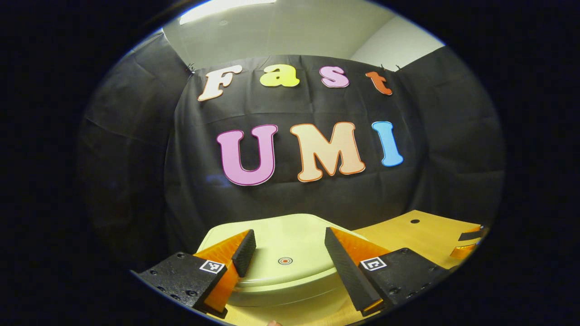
[request] How far does the surface at (288, 101) lie from the point of view of this shot? Use centimeters. Tell me briefly.
[reply] Estimated at 62.0 centimeters.
[request] For this image, determine the depth of the surface at (263, 68). Use centimeters. Tell me briefly.
[reply] Maybe 63.3 centimeters.
[request] If I'm looking through this camera, how far away is the surface at (209, 188)? Use centimeters. Tell me briefly.
[reply] Around 59.4 centimeters.
[request] In this picture, how far from the camera is the surface at (392, 135)? Use centimeters. Tell me briefly.
[reply] Somewhere near 63.7 centimeters.
[request] Find the depth of the surface at (202, 80). Use centimeters. Tell me briefly.
[reply] 61.7 centimeters from the camera.
